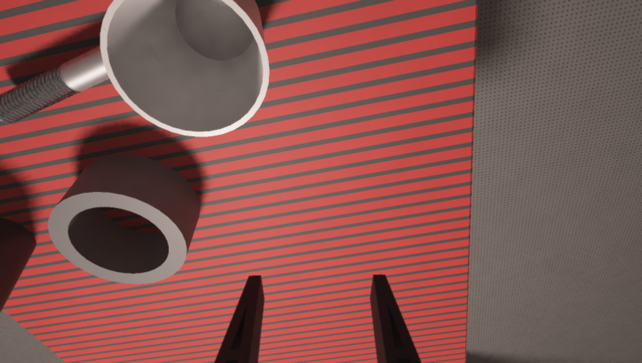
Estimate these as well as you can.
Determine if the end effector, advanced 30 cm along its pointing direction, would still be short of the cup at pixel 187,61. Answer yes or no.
No.
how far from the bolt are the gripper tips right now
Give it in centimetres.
The gap is 24.0 cm.
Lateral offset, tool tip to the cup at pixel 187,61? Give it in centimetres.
It's 8.3 cm to the left.
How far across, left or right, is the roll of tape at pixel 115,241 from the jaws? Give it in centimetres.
That's 18.1 cm to the left.
